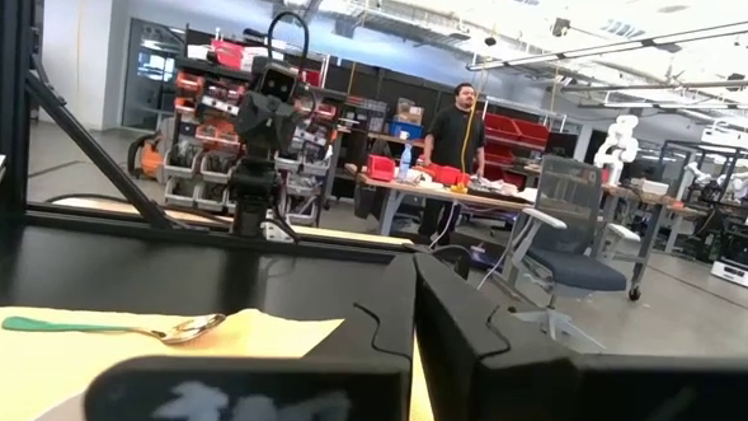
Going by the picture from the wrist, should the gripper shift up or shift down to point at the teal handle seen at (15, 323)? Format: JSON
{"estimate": "down"}

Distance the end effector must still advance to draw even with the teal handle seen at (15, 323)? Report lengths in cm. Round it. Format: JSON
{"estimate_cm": 21}

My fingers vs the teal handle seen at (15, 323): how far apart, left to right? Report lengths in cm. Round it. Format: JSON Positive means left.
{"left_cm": 33}

